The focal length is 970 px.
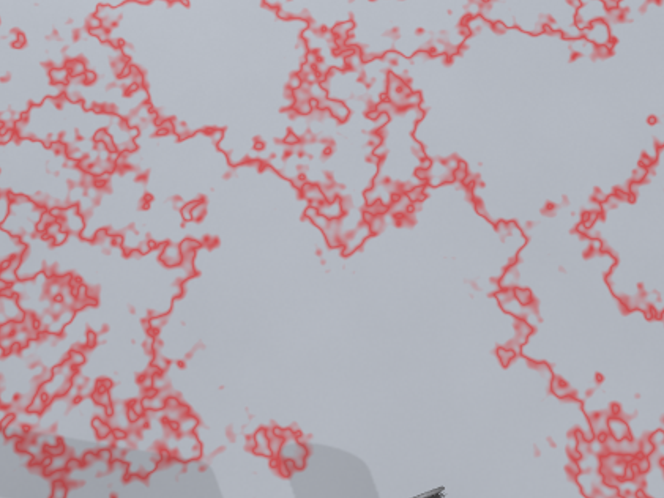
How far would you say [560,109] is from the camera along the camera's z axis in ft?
0.717

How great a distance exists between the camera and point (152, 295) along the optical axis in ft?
0.694

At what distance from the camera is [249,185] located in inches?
8.54

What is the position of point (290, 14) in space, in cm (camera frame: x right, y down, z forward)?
(-1.0, -5.5, 22.7)

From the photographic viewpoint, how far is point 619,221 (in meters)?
0.212

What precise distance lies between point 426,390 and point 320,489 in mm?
30

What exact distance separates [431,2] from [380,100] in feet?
0.090

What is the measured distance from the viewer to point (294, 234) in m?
0.214

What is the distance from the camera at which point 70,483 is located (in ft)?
0.664

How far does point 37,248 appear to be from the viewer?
0.706ft

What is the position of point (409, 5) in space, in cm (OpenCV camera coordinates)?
(1.8, -5.7, 22.7)

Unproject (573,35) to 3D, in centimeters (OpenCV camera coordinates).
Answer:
(5.6, -5.0, 22.3)

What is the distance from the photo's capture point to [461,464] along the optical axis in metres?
0.200

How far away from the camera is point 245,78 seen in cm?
22.4
